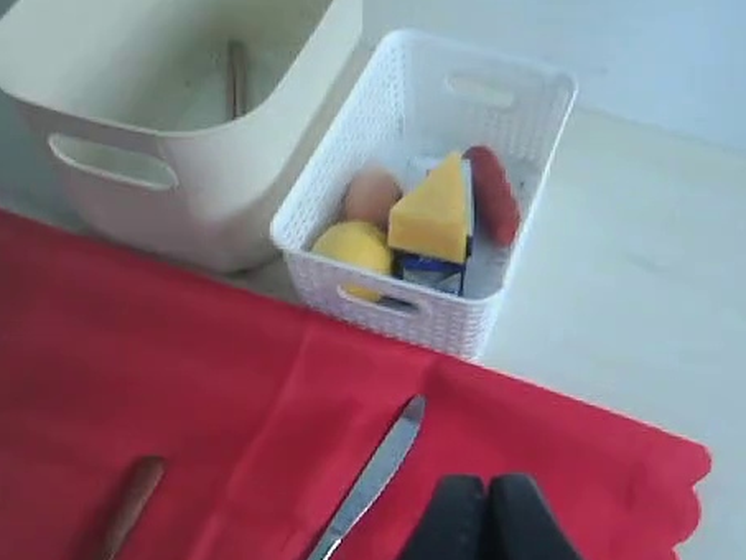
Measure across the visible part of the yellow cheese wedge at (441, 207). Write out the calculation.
Actual span ≈ 4.9 cm
Edges: (394, 207), (471, 207)
Span in pixels = 471 - 394 = 77 px
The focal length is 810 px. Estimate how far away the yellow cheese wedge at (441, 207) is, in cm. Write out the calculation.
Distance = focal length × actual span / span in pixels = 810 × 4.9 / 77 = 51.5 cm
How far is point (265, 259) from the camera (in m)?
0.576
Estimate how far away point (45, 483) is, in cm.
48.0
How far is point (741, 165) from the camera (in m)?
0.672
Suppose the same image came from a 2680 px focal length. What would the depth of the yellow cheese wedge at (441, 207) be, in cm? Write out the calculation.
Distance = focal length × actual span / span in pixels = 2680 × 4.9 / 77 = 170.5 cm
